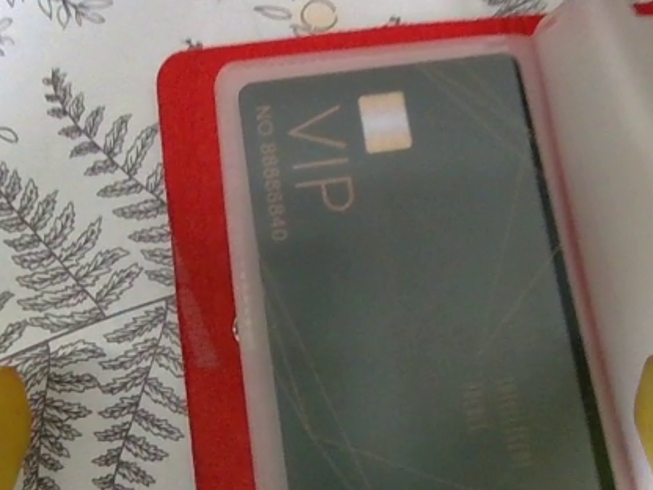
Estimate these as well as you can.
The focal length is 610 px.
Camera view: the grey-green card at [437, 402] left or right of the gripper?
Right
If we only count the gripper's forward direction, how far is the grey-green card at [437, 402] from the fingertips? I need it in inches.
0.3 in
